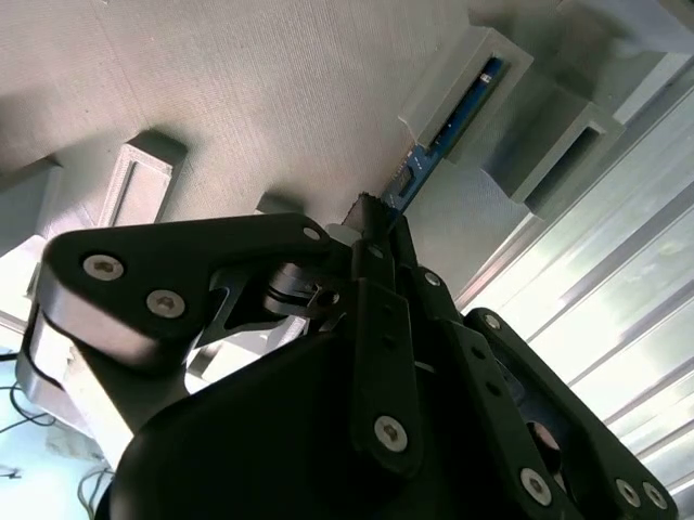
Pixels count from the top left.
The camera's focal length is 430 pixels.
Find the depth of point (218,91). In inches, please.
The depth is 5.6 in.
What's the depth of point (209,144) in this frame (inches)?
Looks like 5.9 in.
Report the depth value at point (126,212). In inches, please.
Approximately 6.1 in.
